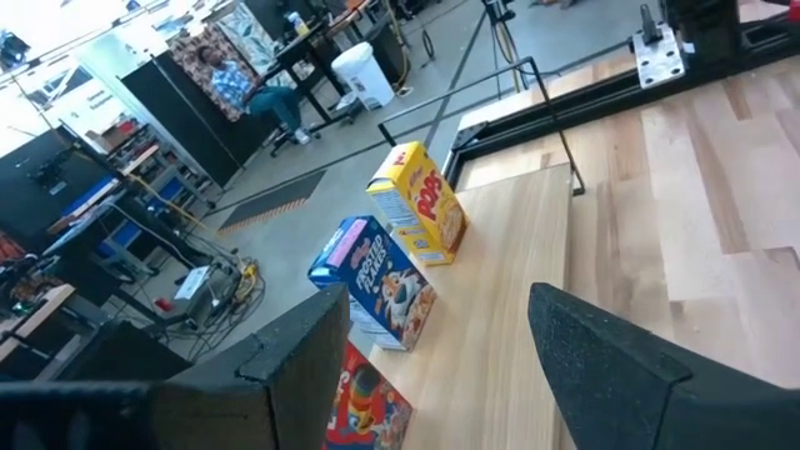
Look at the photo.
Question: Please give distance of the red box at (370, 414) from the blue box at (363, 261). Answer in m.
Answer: ~0.125 m

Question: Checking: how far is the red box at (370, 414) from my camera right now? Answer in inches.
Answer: ~11.8 in

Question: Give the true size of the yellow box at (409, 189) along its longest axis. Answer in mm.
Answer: ~130 mm

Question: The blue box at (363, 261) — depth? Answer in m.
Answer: ~0.360 m

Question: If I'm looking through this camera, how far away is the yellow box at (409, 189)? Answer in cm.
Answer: ~40.9 cm

